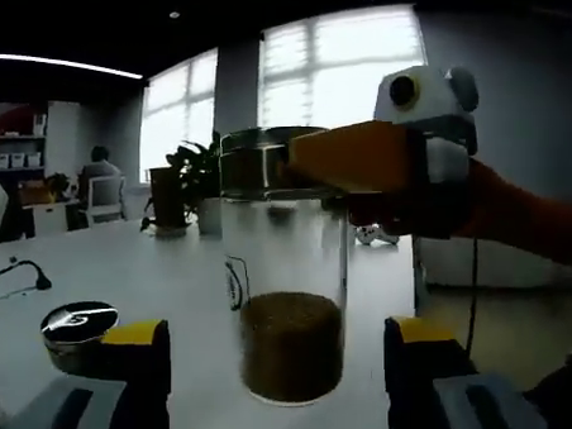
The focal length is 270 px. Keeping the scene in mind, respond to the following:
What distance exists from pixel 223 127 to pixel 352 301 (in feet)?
9.310

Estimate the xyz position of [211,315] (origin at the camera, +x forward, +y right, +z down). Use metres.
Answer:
(0.363, -0.108, 0.150)

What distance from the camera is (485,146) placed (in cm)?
162.5

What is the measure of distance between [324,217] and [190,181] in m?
0.892

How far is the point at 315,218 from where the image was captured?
91 mm

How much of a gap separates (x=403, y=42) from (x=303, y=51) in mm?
1029

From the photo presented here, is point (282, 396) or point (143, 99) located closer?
point (282, 396)

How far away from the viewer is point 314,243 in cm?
9.2

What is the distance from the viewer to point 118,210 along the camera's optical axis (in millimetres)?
2339

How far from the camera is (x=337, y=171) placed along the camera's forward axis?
0.077 m

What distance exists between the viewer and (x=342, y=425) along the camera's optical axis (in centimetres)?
16.7

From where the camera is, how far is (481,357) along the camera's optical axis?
103.0cm

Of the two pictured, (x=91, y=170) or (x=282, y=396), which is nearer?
(x=282, y=396)

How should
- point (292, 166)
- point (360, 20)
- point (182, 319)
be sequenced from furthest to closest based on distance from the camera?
point (360, 20) → point (182, 319) → point (292, 166)

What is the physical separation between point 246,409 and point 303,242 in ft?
0.643

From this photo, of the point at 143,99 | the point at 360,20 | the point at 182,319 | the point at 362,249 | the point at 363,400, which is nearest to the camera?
the point at 363,400

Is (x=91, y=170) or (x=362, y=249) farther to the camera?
(x=91, y=170)

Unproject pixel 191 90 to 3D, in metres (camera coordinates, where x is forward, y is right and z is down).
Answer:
(3.165, -1.272, -1.671)

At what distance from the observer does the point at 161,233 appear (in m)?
0.895

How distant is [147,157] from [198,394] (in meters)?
4.244

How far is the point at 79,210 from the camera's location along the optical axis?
2.147 metres

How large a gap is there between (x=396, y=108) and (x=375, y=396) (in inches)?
9.83

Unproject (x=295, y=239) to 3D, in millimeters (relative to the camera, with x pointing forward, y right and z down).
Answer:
(90, 3, 9)
